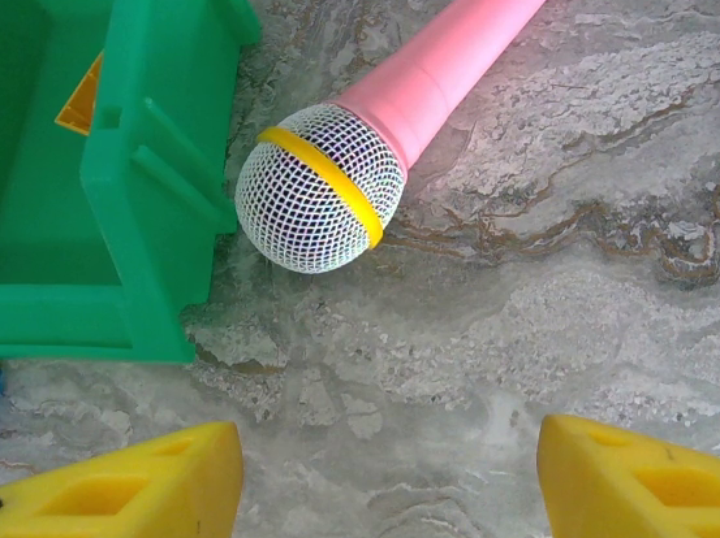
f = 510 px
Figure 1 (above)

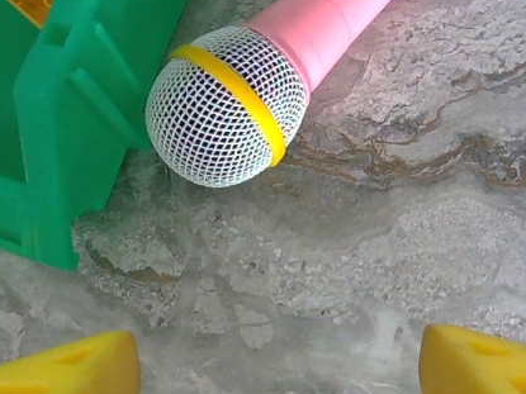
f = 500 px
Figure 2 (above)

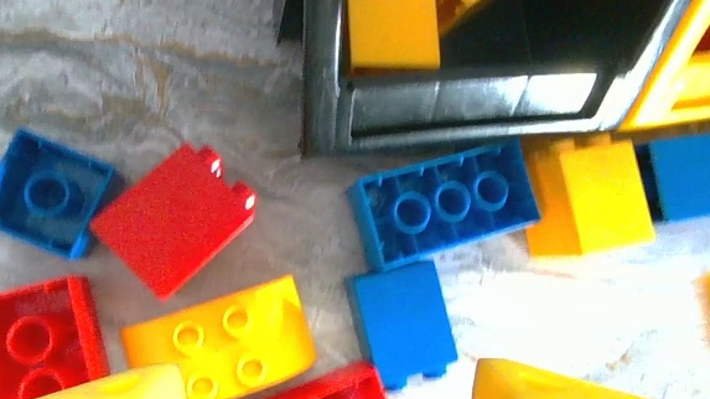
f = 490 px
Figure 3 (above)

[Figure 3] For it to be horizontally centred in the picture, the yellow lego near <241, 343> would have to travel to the right.
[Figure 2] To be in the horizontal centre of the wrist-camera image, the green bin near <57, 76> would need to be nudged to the right.
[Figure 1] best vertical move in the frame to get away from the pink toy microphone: down
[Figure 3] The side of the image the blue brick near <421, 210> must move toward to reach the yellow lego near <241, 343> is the left.
